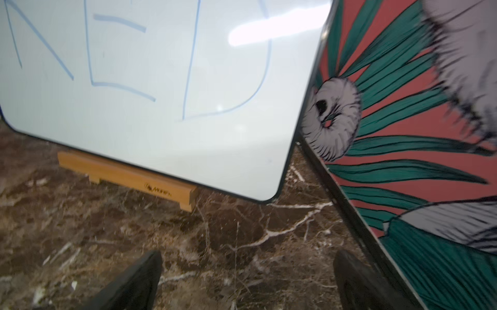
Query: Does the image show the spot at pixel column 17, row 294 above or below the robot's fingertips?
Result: below
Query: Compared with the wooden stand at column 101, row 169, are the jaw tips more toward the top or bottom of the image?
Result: bottom
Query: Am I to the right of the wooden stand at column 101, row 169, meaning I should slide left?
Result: yep
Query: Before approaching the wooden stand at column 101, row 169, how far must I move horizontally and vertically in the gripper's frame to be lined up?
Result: left: 203 mm, down: 31 mm
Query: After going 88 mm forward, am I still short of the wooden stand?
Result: yep
